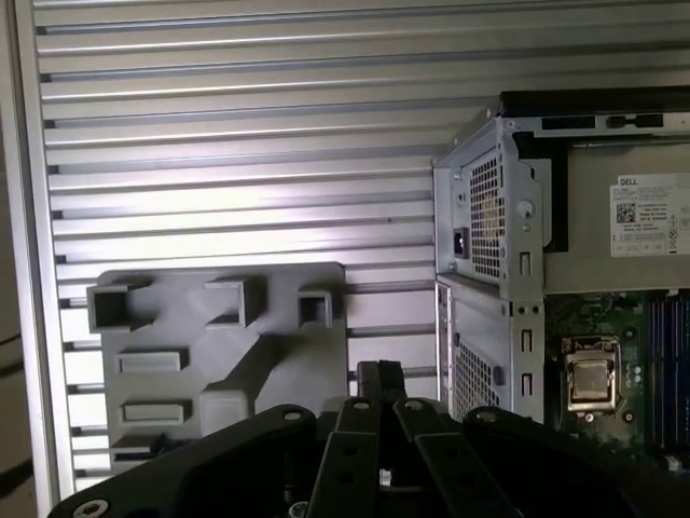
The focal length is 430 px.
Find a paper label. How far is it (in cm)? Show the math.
Pixel: (650, 204)
Edge pixels: (650, 175), (650, 255)
Span in the image = 255 - 175 = 80 px
True span ≈ 4.2 cm
Depth = focal length × true span / span in the image = 430 × 4.2 / 80 = 22.6 cm
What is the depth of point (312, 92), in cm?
36.7
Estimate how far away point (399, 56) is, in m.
0.363
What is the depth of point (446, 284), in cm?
33.2
